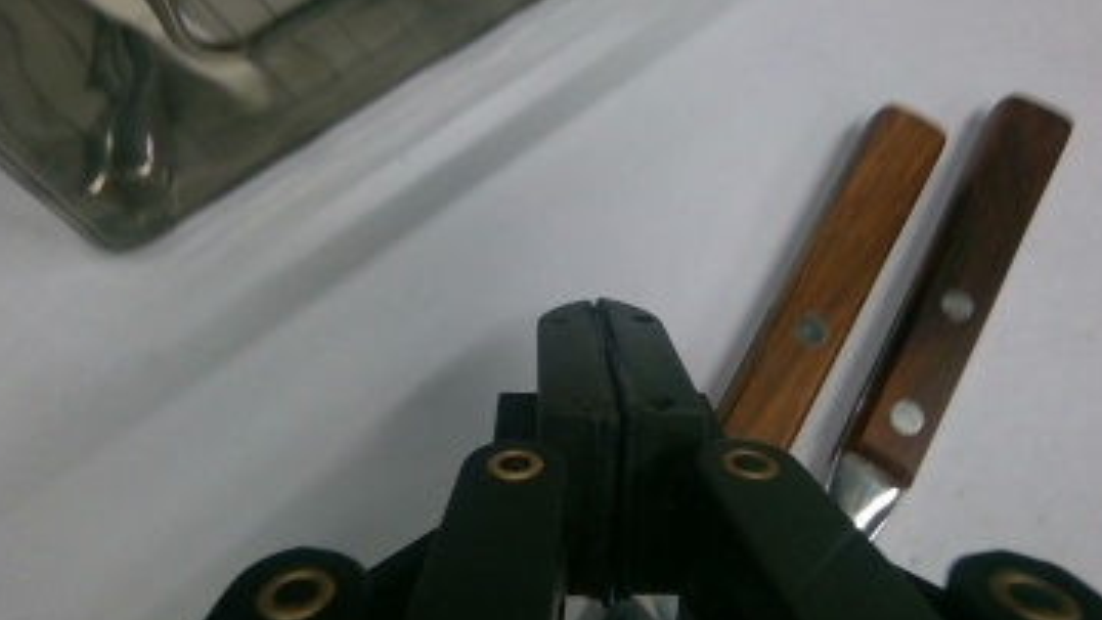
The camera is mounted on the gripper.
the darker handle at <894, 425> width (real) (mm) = 14
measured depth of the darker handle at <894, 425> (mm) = 118
